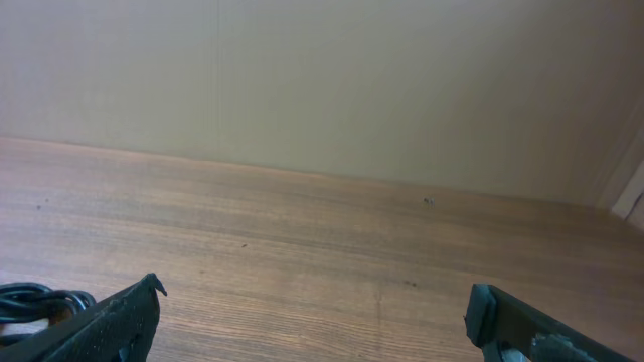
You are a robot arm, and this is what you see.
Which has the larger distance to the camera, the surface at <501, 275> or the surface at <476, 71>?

the surface at <476, 71>

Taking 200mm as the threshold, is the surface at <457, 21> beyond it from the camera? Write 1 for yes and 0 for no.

1

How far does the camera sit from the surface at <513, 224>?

533mm

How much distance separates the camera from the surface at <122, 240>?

398mm

